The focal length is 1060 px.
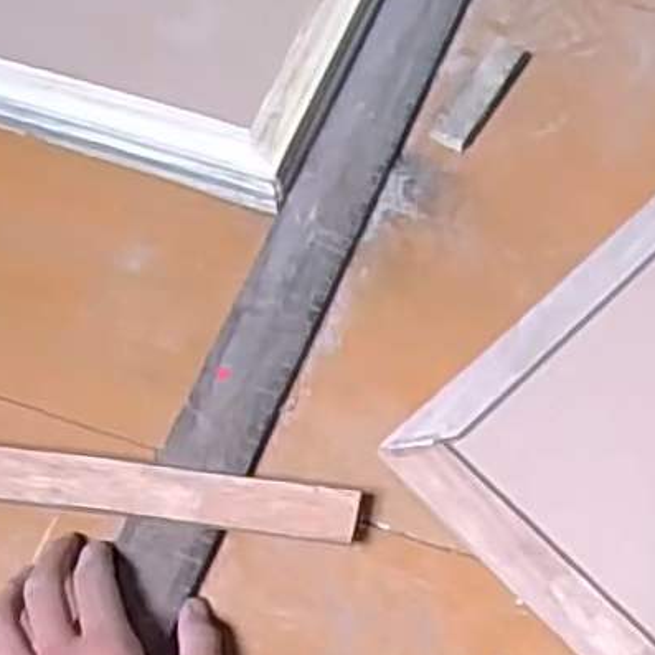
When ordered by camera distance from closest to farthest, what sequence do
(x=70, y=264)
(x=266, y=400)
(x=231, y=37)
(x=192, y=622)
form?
(x=192, y=622) → (x=266, y=400) → (x=70, y=264) → (x=231, y=37)

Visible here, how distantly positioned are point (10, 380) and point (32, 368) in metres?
0.014

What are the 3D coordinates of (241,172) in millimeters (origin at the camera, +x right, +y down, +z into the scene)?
(-50, -91, 645)

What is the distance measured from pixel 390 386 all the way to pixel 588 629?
0.177 meters

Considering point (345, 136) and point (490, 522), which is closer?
point (490, 522)

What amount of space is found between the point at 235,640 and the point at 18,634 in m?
0.107

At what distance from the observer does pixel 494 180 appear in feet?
2.187

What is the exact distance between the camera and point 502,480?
567mm

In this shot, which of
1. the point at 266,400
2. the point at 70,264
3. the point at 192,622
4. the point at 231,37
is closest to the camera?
the point at 192,622

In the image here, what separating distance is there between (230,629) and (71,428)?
153 millimetres

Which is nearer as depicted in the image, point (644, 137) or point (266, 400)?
point (266, 400)

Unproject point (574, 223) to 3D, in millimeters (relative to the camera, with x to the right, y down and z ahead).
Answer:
(152, -64, 649)

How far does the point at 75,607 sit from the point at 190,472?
9.5 cm

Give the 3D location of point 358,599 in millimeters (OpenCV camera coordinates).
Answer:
(17, 145, 559)

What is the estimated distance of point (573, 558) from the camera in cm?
54.3

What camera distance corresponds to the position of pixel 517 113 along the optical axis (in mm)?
684

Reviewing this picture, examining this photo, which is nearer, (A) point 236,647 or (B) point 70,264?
(A) point 236,647

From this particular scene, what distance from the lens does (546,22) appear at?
71.6cm

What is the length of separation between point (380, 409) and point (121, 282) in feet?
0.585

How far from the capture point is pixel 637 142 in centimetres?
66.7

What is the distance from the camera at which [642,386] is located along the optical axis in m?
0.582

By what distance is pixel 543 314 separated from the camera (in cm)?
60.6

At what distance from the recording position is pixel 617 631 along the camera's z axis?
1.713 ft
